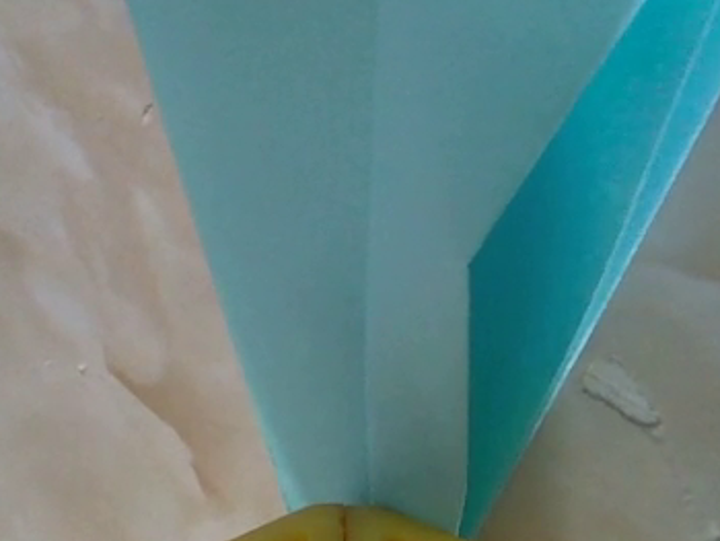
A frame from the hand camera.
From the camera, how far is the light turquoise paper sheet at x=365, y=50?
Approximately 8.6 cm.
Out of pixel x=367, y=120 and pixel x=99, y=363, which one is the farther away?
Pixel x=99, y=363 is further away.
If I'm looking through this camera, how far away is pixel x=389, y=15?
It's 8.4 cm away.
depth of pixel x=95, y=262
Somewhere near 11.6 cm.
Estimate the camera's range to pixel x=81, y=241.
I'd say 11.7 cm.
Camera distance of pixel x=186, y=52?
The depth is 10.0 cm.
